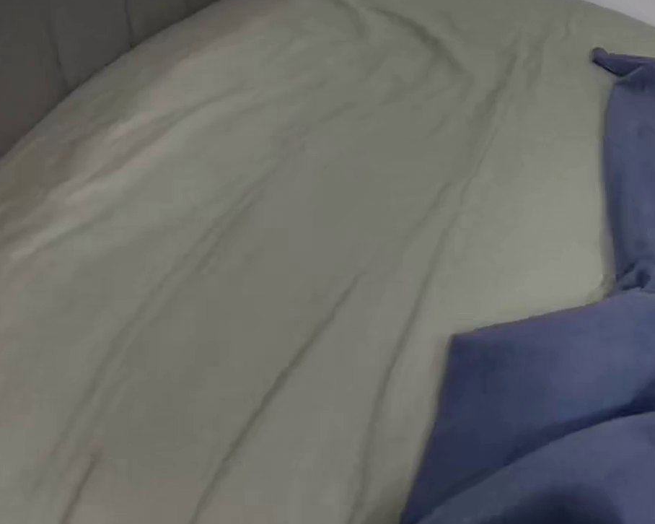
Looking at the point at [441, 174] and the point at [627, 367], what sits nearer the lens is the point at [627, 367].
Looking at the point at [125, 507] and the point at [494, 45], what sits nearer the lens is the point at [125, 507].
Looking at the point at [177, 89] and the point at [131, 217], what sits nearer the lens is the point at [131, 217].
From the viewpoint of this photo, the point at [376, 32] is 0.425 metres away.
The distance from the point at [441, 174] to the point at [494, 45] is 0.274 metres.
